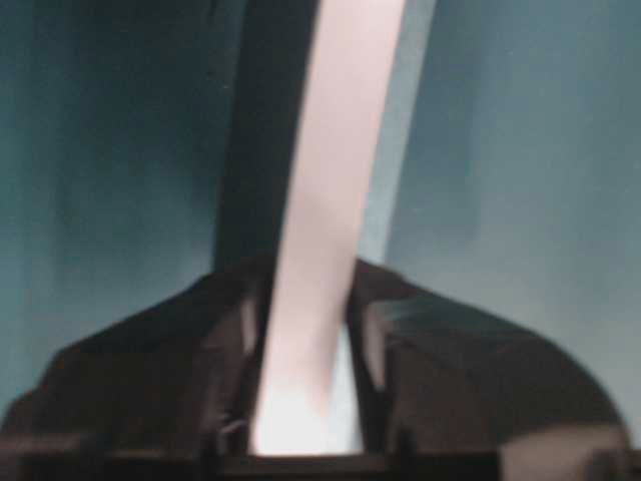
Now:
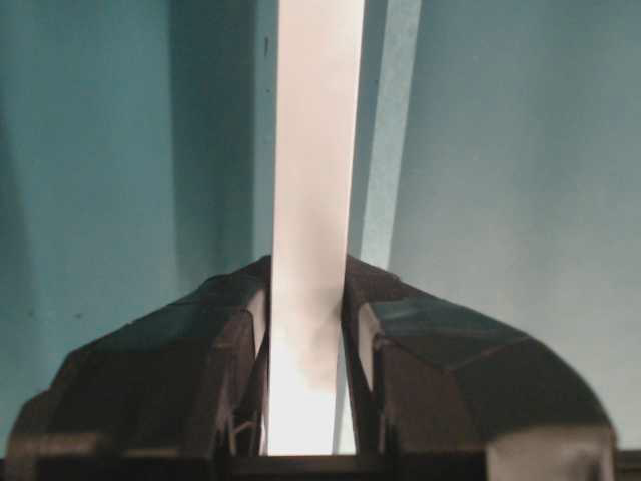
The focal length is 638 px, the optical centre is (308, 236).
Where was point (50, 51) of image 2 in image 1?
out of view
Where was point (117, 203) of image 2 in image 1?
out of view
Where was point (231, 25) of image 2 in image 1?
out of view
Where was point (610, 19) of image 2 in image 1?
out of view
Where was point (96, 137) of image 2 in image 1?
out of view
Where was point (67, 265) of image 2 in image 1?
out of view
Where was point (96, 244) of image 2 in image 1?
out of view
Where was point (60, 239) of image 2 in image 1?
out of view
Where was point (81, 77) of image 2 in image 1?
out of view
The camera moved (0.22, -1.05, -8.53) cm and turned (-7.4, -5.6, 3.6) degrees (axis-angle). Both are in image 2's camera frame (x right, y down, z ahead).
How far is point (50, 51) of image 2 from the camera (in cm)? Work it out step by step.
In image 1: out of view, so can't triangulate
Depth ≈ 23.3 cm
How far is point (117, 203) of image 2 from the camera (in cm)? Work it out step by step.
In image 1: out of view, so can't triangulate
Depth ≈ 25.1 cm
